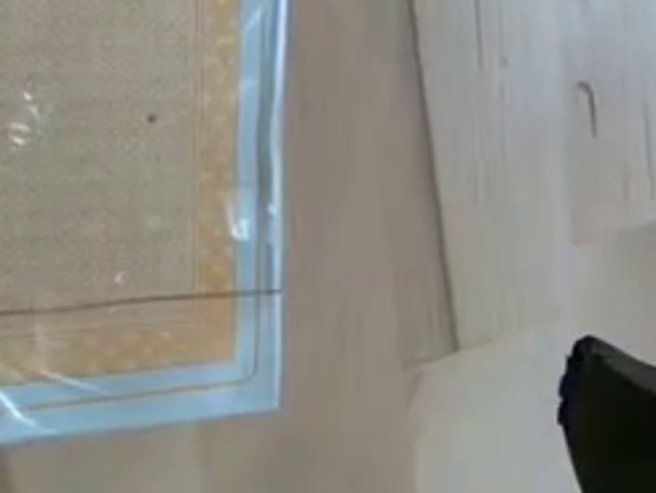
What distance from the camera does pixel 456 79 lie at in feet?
0.580

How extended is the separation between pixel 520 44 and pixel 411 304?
0.056 m

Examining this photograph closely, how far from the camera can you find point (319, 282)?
16.8 centimetres

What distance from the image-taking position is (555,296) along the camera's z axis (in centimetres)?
20.0

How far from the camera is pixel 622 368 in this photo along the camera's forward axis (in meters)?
0.104

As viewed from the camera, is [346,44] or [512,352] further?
[512,352]

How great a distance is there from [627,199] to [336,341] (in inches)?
3.05

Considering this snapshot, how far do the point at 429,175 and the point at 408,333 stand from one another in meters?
0.032

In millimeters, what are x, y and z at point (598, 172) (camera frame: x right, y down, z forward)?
(57, -16, 200)

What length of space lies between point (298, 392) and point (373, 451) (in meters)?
0.023

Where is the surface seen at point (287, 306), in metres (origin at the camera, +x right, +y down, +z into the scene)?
(-0.008, 0.011, 0.165)

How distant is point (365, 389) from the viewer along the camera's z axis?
178 mm

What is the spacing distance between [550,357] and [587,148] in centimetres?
4.6

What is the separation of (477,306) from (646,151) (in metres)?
0.054

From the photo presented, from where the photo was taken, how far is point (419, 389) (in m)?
0.185

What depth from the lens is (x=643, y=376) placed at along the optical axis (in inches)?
4.02

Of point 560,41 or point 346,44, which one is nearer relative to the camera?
point 346,44

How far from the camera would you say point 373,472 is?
182mm

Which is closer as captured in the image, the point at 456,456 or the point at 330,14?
the point at 330,14

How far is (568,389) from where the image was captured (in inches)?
4.51

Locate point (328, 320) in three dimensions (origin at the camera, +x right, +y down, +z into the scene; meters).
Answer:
(-0.001, 0.014, 0.171)
